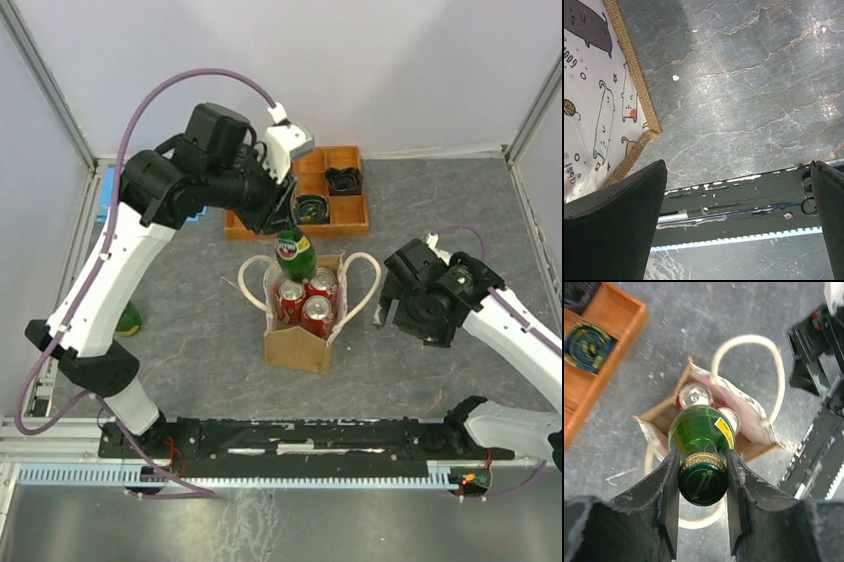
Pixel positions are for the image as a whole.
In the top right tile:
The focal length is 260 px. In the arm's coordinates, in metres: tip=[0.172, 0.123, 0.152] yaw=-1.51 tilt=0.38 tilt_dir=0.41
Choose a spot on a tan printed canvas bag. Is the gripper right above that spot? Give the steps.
Tan printed canvas bag: at (571, 81)
Where the gripper would land: (756, 88)
Offset right in the picture ≈ -0.126 m
Offset up in the picture ≈ 0.035 m
Picture right, in the arm's axes = (cos(yaw), sin(yaw)) = (cos(-1.51), sin(-1.51)) = (0.061, -0.998)
Picture up, in the arm's axes = (-sin(yaw), cos(yaw)) = (0.998, 0.061)
Move = offset right × picture right + offset up × picture up = -0.126 × (0.061, -0.998) + 0.035 × (0.998, 0.061) = (0.027, 0.128) m
Goal = tip + move = (0.172, 0.123) + (0.027, 0.128) = (0.199, 0.251) m
Distance to move = √(0.027² + 0.128²) = 0.131 m
Lined up (within 0.02 m)? 0.131 ≥ 0.02, so no
